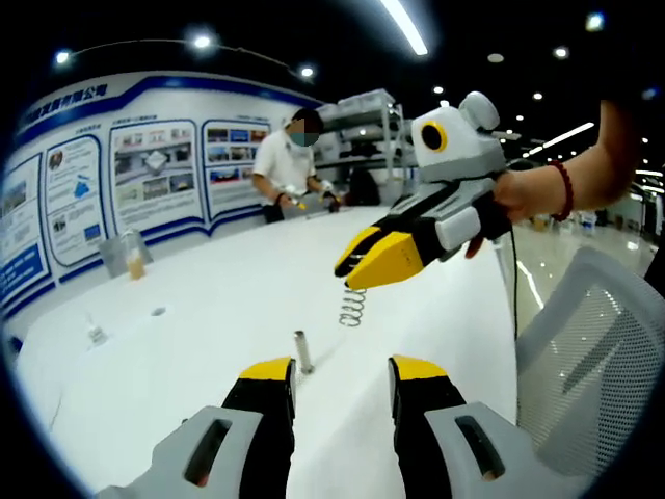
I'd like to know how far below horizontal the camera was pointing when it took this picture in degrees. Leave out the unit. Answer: 17
